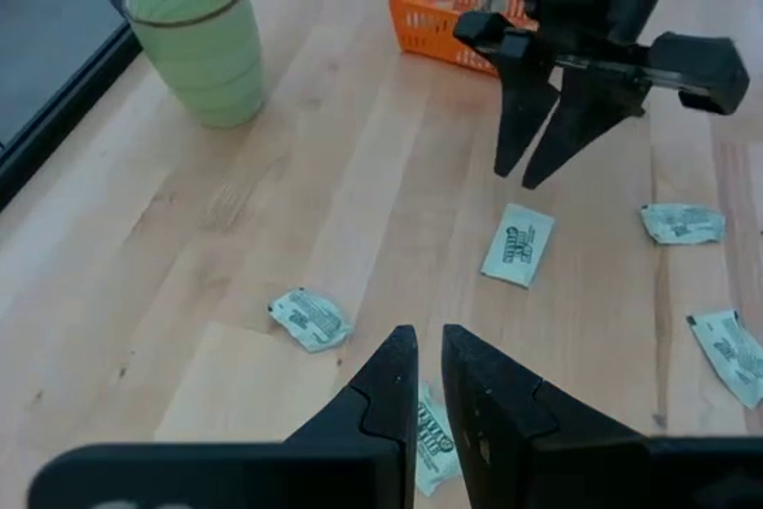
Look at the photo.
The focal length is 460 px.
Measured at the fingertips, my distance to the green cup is 297 millimetres.
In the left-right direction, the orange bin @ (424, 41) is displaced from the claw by 27 millimetres right.
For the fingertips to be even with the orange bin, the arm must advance 362 millimetres.
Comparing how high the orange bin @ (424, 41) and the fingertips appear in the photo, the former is higher.
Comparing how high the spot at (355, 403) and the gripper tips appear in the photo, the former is lower.
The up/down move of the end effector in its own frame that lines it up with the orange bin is 100 millimetres up.
